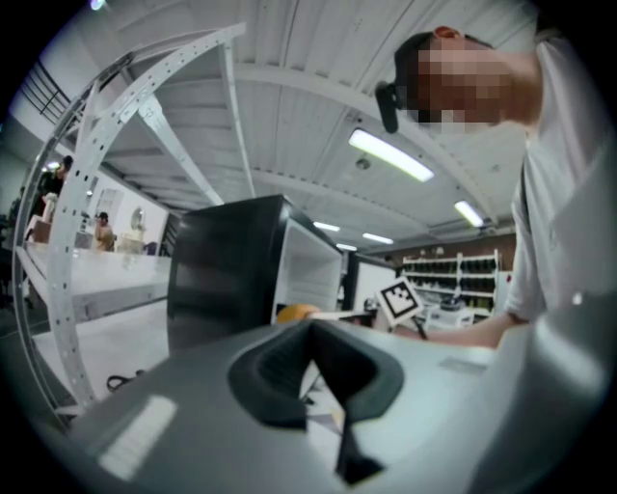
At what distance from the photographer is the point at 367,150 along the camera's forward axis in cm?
136.2

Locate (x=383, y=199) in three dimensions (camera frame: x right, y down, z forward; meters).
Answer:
(1.642, -1.058, 2.973)

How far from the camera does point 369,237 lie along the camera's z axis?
479.5cm

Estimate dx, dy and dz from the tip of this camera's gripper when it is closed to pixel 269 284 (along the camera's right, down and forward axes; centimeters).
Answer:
(-5.5, -0.9, 5.4)

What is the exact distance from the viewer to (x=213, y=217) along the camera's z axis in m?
0.225

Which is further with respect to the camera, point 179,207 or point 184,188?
point 179,207

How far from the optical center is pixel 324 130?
1.595 metres

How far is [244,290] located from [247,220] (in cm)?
9.3

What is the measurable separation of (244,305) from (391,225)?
4.600 m

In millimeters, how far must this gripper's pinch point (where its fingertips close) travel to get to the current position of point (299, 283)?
460

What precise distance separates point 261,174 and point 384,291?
10.173ft

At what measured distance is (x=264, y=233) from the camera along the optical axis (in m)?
0.170

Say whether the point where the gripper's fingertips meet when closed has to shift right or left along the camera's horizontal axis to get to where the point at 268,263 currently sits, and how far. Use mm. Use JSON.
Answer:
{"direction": "left", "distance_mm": 55}

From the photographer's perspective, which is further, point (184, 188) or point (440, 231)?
point (440, 231)

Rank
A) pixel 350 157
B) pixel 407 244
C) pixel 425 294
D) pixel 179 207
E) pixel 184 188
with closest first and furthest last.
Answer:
1. pixel 184 188
2. pixel 179 207
3. pixel 350 157
4. pixel 425 294
5. pixel 407 244

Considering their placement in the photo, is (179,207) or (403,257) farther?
(403,257)

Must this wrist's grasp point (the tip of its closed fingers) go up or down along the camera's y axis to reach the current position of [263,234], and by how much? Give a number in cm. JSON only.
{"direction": "up", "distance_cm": 6.7}

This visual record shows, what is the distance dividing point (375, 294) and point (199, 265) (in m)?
0.305

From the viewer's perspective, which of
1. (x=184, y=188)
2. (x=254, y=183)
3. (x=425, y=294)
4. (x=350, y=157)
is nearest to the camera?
(x=184, y=188)

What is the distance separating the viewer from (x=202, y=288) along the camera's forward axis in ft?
0.672

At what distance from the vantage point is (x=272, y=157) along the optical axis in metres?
2.244

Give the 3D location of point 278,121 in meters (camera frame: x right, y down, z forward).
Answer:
(-0.409, -1.614, 1.506)

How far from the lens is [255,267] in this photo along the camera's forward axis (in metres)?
0.166

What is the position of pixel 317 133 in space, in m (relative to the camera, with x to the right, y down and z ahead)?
(0.103, -1.510, 1.657)

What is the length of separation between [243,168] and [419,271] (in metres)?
5.084

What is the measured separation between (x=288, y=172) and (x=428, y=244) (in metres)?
4.544

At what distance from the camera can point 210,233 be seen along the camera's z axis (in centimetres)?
22.0
